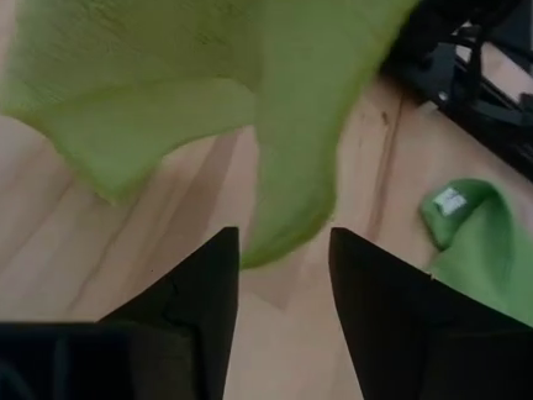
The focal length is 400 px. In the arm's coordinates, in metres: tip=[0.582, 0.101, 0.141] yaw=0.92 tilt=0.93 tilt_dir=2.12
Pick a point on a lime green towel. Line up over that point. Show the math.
Lime green towel: pixel (491, 264)
Going straight down, the gripper lands at: (166, 324)
Offset right in the picture ≈ 0.259 m
Offset up in the picture ≈ 0.060 m
Picture right, in the arm's axes = (cos(yaw), sin(yaw)) = (cos(0.92), sin(0.92)) = (0.606, 0.796)
Picture up, in the arm's axes = (-sin(yaw), cos(yaw)) = (-0.796, 0.606)
Move = offset right · picture right + offset up · picture up = 0.259 · (0.606, 0.796) + 0.060 · (-0.796, 0.606) = (0.109, 0.243) m
New position = tip + move = (0.582, 0.101) + (0.109, 0.243) = (0.691, 0.344) m
Length of the move = √(0.109² + 0.243²) = 0.266 m
Lined up to begin with (within 0.02 m)? 0.266 ≥ 0.02, so no
